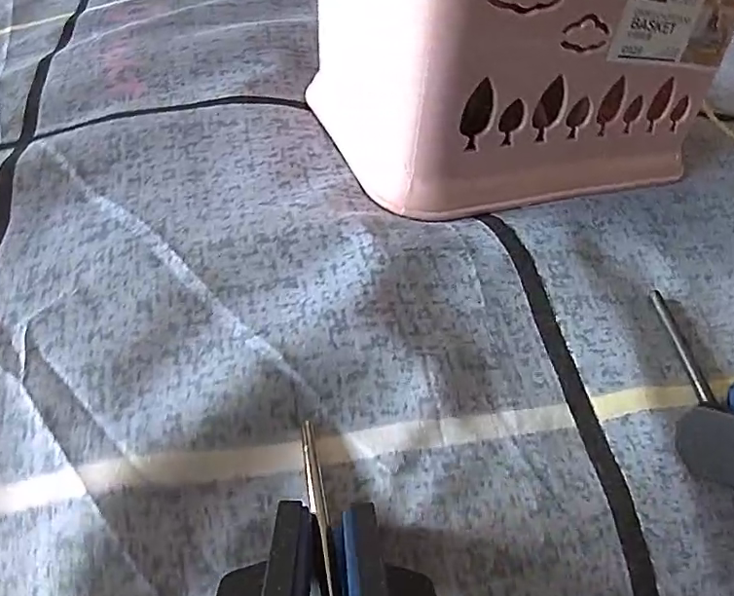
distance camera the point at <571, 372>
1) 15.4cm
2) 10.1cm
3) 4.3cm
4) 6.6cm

1) 15.4cm

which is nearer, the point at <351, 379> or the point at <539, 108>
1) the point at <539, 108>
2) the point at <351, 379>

2) the point at <351, 379>

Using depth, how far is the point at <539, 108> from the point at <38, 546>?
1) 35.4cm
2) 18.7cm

2) 18.7cm

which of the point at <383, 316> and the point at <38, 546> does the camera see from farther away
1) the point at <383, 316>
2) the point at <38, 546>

1) the point at <383, 316>

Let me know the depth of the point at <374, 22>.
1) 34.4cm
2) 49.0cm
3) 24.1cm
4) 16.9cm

4) 16.9cm

